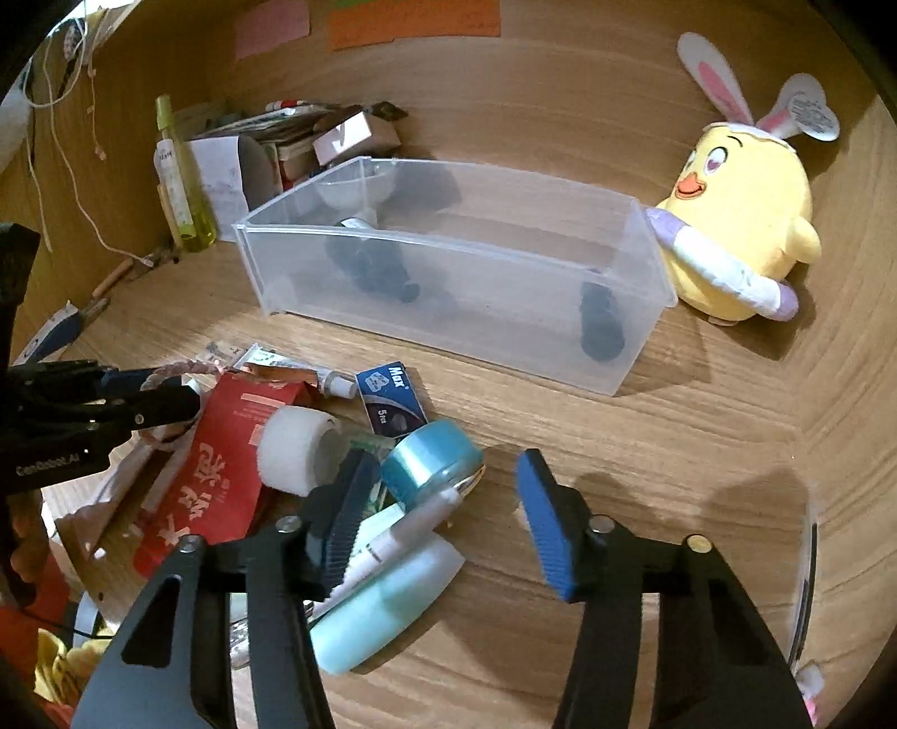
Q: Give the depth of the teal tape roll at <437, 456> relative to the camera. I need it in centimeters.
A: Looks like 12.4 cm.
Q: how far is the red packet at <210, 499> from the teal tape roll at <437, 456> in real life
I need it in centimeters.
A: The distance is about 10.9 cm.
Q: Set the gripper width for the teal tape roll at <437, 456>: how wide is it? I need it in centimeters.
A: Best guess: 2.4 cm.
Q: Before I go further, how long is the teal tape roll at <437, 456>? I need it in centimeters.
A: I'd guess 3.7 cm.
